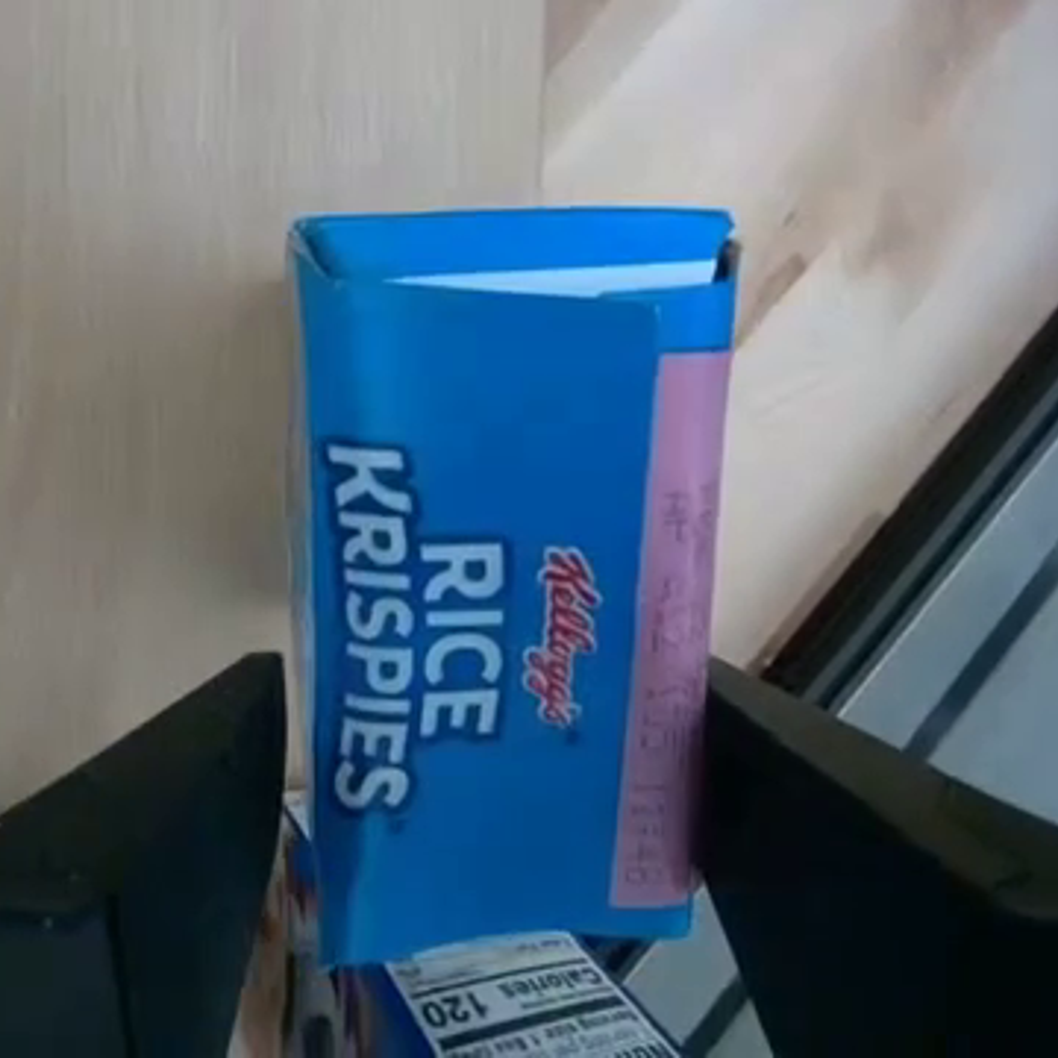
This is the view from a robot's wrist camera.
<question>What's the minimum gripper opening that fits around the small blue cardboard cereal box at 506,562, in centimetres? Answer in JSON.</question>
<answer>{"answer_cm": 3.7}</answer>
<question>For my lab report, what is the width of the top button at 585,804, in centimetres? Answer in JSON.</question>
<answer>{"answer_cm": null}</answer>
